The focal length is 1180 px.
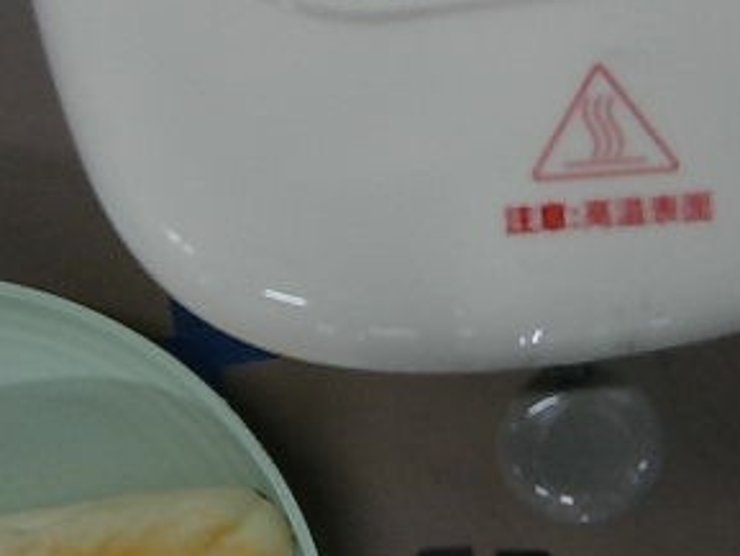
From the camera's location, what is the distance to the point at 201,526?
0.947 ft

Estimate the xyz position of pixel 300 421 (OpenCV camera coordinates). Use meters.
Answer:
(-0.018, 0.037, 0.313)

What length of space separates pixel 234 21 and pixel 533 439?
0.245 ft

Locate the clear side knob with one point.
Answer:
(579, 452)

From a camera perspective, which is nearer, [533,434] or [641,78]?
[641,78]

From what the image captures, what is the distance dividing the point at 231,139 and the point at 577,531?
0.663 feet

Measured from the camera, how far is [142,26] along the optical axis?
0.469 ft

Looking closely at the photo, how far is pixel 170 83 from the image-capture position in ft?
0.473

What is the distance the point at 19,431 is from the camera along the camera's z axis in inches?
12.36

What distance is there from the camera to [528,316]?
14.9 cm

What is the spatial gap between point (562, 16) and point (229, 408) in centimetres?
16.9

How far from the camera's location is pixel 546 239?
0.145 meters

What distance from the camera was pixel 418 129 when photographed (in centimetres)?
14.3

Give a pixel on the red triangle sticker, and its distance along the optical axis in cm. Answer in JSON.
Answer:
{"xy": [608, 126], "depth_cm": 14.2}

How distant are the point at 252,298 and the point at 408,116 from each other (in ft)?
0.101

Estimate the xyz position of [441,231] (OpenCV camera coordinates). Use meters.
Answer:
(0.009, -0.006, 0.145)

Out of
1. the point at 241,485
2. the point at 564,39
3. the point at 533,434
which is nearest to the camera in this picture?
the point at 564,39

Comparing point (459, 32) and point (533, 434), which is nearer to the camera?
point (459, 32)

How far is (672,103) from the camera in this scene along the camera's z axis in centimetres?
14.1
